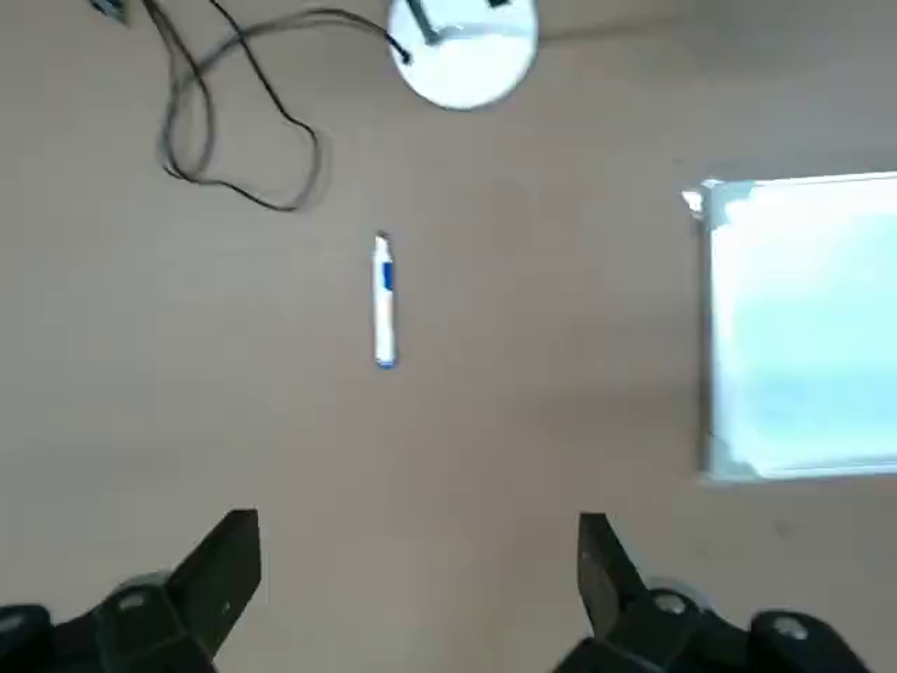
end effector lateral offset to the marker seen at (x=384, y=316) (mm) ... 66 left
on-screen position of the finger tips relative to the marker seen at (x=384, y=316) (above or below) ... below
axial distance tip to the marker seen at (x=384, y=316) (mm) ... 401
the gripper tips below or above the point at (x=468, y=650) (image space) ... above
